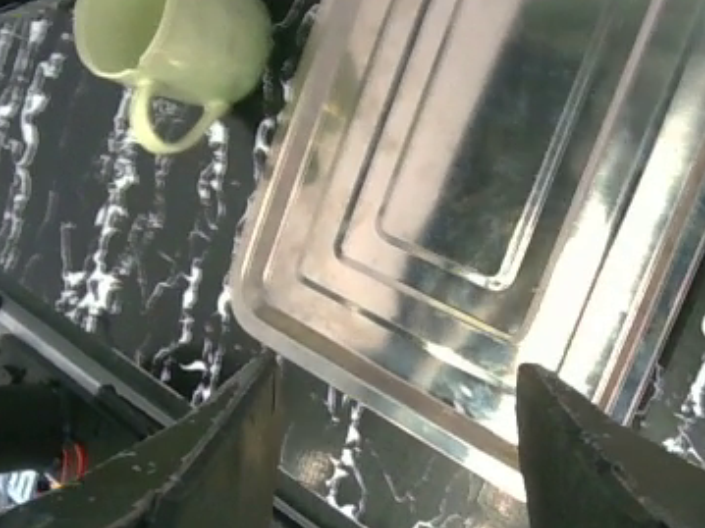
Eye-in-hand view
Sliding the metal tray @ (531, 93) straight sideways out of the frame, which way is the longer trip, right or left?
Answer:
left
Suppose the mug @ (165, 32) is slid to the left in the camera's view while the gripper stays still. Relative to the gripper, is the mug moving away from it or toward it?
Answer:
away from it
